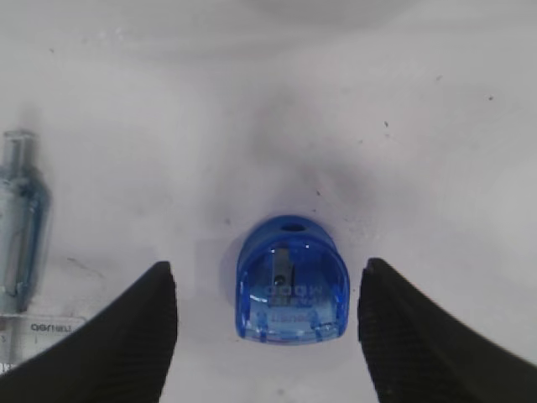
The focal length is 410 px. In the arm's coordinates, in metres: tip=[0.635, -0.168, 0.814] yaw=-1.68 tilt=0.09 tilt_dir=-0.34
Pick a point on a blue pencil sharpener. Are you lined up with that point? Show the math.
Blue pencil sharpener: pixel (291, 297)
Going straight down, the gripper lands at: (265, 265)
Error right in the image ≈ 0.008 m
Error up in the image ≈ -0.010 m
Image right, in the arm's axes = (cos(yaw), sin(yaw)) = (cos(-1.68), sin(-1.68)) = (-0.109, -0.994)
Image up, in the arm's axes = (-sin(yaw), cos(yaw)) = (0.994, -0.109)
Move = error right * image right + error up * image up = 0.008 * (-0.109, -0.994) + (-0.010) * (0.994, -0.109) = (-0.011, -0.007) m
New position = tip + move = (0.635, -0.168) + (-0.011, -0.007) = (0.624, -0.175) m
Distance to move = sqrt((-0.011)^2 + (-0.007)^2) = 0.013 m
Lined up (within 0.02 m)? 0.013 < 0.02, so yes
